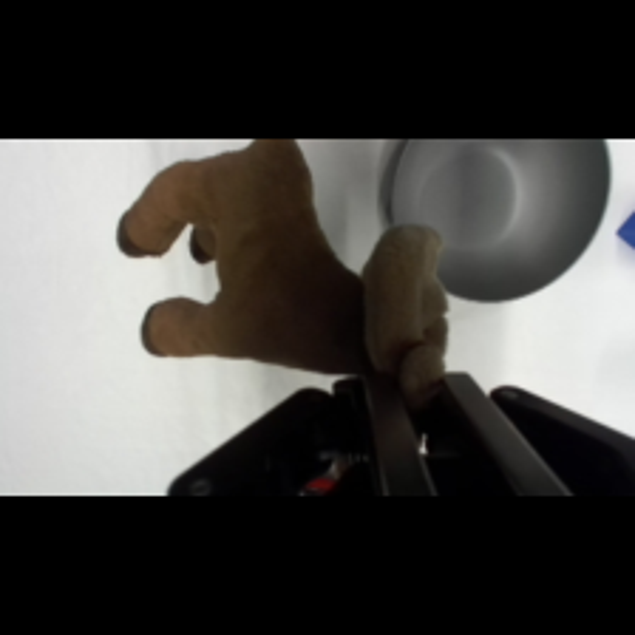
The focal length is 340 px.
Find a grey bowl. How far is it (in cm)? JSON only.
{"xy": [511, 216], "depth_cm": 33.3}
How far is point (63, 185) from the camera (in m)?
0.330
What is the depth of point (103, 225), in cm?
33.8
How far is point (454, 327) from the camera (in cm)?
36.3
